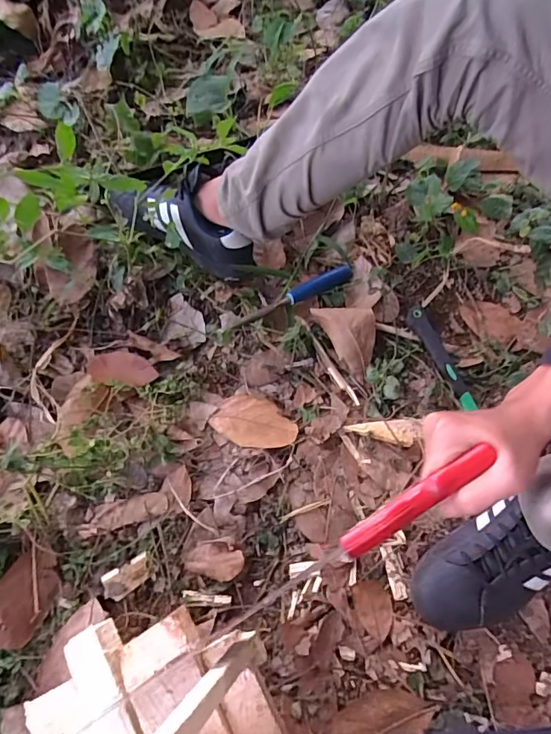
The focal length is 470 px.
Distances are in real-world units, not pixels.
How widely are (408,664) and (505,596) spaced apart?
13.0 cm

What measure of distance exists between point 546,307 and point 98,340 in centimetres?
66.4

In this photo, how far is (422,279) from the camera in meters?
0.716

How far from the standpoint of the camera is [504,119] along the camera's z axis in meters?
0.408

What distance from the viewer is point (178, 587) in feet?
1.875

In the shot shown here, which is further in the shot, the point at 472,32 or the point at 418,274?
the point at 418,274

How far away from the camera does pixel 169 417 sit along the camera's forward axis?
637mm

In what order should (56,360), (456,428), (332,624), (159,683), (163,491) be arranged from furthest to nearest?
(56,360)
(163,491)
(332,624)
(159,683)
(456,428)

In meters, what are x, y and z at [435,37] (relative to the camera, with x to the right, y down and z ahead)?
(0.141, -0.290, 0.392)

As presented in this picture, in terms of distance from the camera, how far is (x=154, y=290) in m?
0.734

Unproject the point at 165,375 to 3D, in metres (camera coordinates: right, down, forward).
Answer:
(-0.157, 0.010, 0.682)

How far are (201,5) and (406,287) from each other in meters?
0.839

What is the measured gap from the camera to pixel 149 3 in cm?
100.7

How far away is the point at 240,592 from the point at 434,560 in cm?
23.0

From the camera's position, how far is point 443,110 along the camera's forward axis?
0.441m

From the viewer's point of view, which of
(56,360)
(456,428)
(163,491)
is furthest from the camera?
(56,360)

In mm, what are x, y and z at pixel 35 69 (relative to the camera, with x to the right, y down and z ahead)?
(-514, -640, 996)

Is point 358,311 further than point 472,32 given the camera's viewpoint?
Yes

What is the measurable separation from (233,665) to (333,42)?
1.035 metres

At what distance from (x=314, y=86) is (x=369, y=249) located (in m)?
0.272

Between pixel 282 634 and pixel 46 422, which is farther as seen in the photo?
pixel 46 422

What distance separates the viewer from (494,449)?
35.1 cm

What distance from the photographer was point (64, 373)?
2.289 feet
